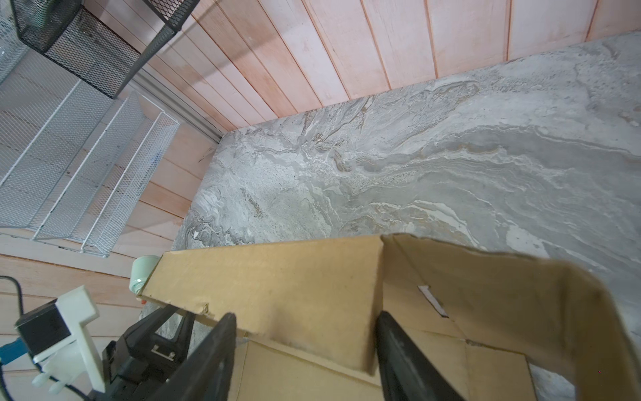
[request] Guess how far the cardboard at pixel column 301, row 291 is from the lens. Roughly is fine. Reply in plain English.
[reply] The camera depth at the cardboard at pixel column 301, row 291 is 11 cm.
